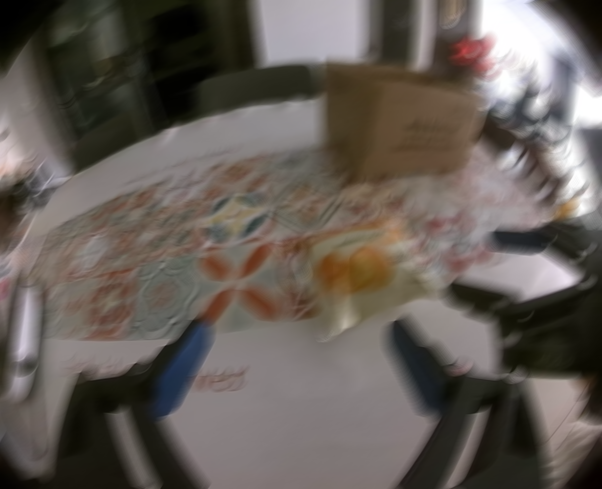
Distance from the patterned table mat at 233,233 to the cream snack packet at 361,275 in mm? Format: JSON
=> {"answer_mm": 160}
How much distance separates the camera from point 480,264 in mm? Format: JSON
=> {"answer_mm": 218}
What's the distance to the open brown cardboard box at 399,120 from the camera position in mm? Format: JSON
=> {"answer_mm": 228}
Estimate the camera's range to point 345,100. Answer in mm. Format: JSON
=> {"answer_mm": 247}
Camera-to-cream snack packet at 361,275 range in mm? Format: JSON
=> {"answer_mm": 173}
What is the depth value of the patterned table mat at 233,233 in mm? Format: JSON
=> {"answer_mm": 265}
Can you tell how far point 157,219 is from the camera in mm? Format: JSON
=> {"answer_mm": 293}
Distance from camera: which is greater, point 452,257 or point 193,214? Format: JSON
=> {"answer": "point 193,214"}
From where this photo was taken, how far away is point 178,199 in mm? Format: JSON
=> {"answer_mm": 314}
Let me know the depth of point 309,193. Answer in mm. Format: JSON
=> {"answer_mm": 295}
